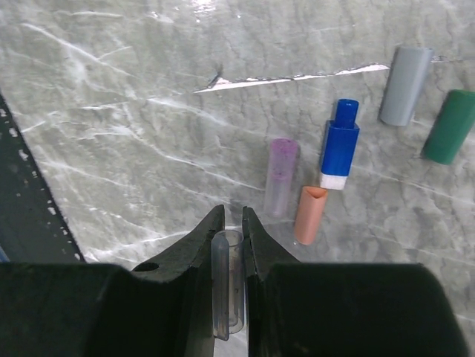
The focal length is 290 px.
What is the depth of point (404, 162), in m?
0.14
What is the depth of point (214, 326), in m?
0.11
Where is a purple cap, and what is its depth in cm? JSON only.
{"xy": [284, 149], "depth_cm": 14.4}
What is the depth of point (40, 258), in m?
0.21
